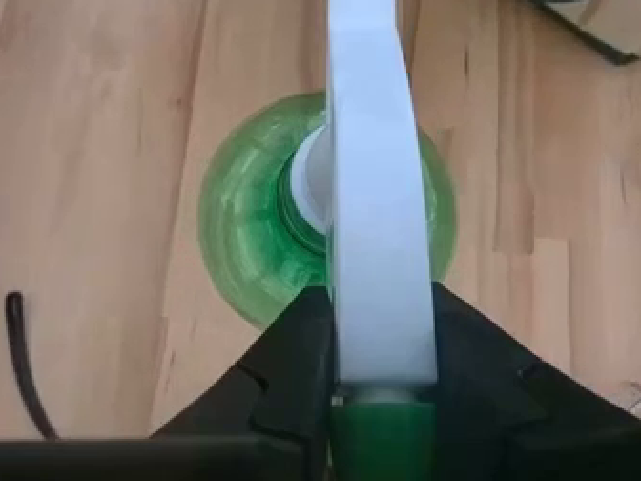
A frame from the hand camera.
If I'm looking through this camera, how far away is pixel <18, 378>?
36.3 cm.

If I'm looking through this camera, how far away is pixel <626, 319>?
39.9 cm.

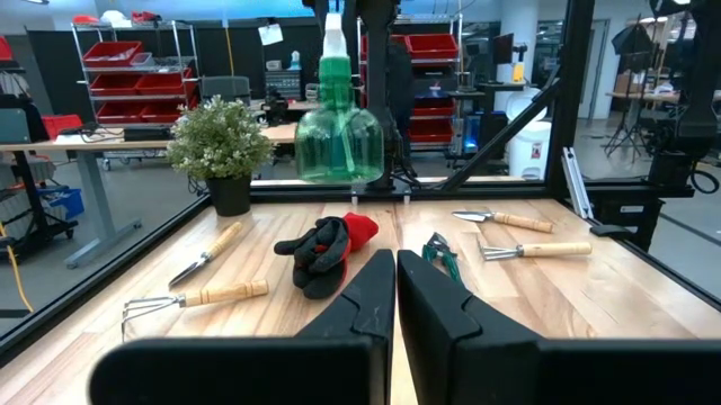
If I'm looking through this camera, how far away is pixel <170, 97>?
450.4 cm.

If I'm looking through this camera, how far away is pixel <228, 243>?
57.1 cm.

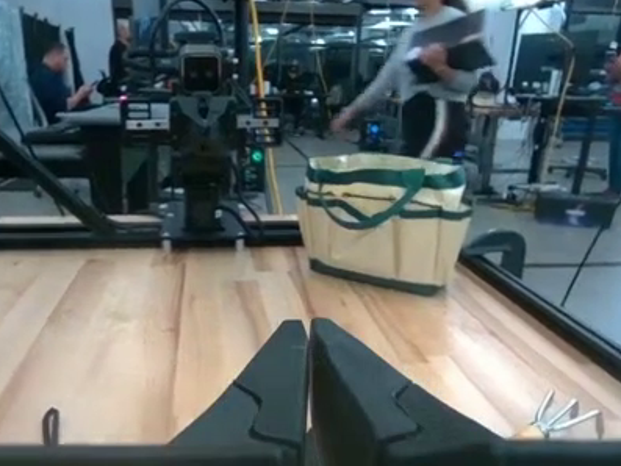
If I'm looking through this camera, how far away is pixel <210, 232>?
75.0 cm.

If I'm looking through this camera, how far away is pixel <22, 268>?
62.7 cm.

